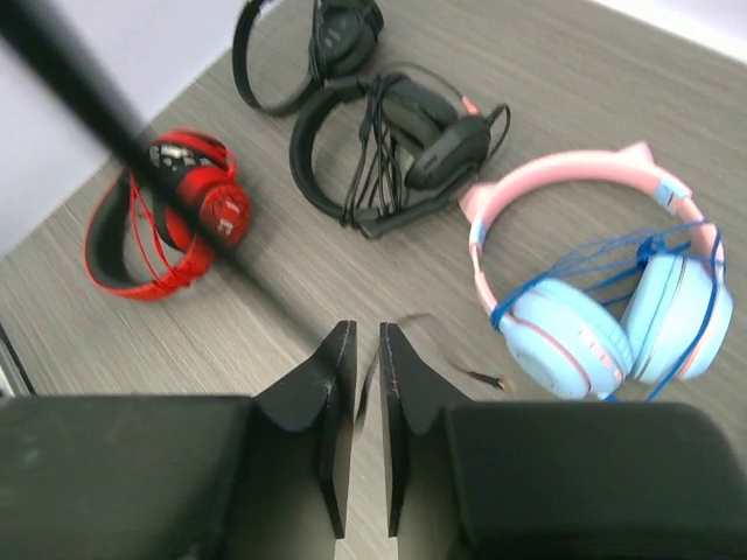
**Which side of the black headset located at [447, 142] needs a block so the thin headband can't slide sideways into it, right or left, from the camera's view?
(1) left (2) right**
2

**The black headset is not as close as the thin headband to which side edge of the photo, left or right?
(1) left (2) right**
2

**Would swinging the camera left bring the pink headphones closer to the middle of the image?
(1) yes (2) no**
2

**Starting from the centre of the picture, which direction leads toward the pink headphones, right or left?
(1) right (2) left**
1

